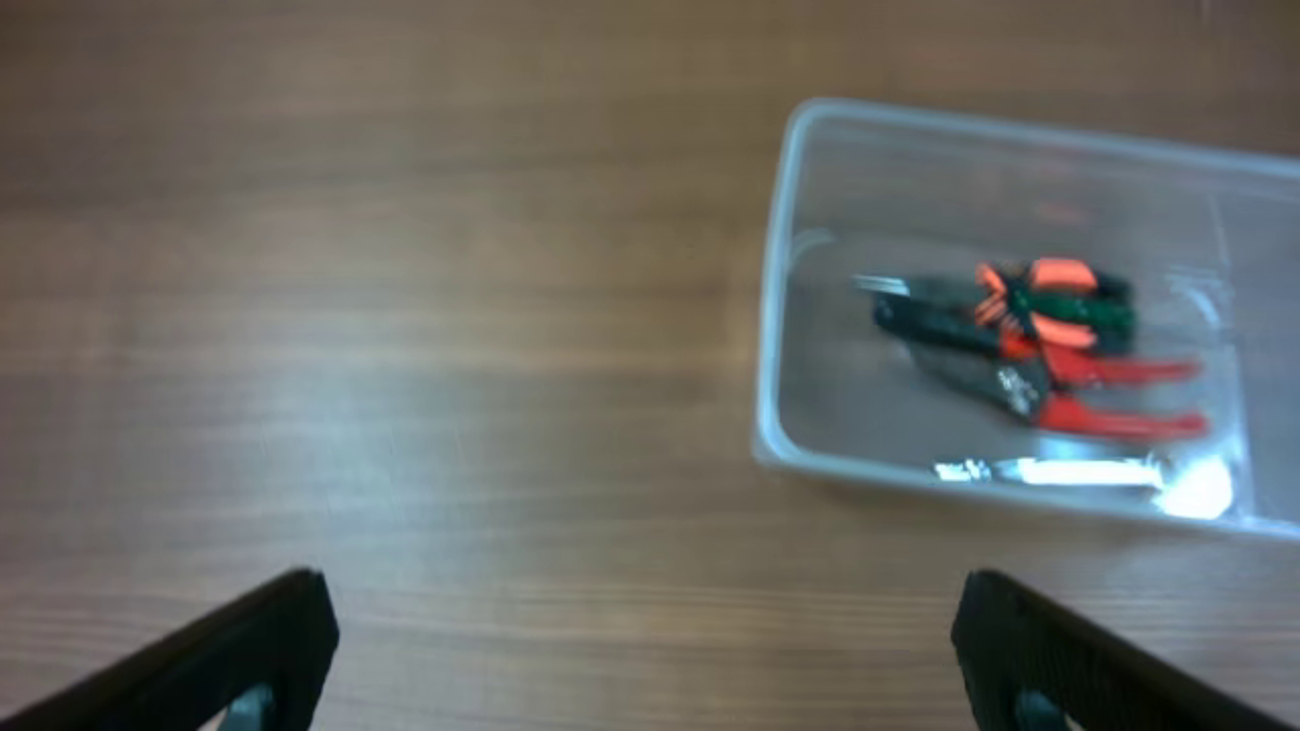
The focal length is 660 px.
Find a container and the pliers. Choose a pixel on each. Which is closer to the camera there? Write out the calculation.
Container: pixel (919, 191), depth ≈ 42.7 cm
Pliers: pixel (1026, 374), depth ≈ 38.4 cm
Comparison: 38.4 < 42.7
Closer to the camera: pliers
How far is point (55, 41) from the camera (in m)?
0.455
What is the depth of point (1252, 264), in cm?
41.6
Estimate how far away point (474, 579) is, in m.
0.362
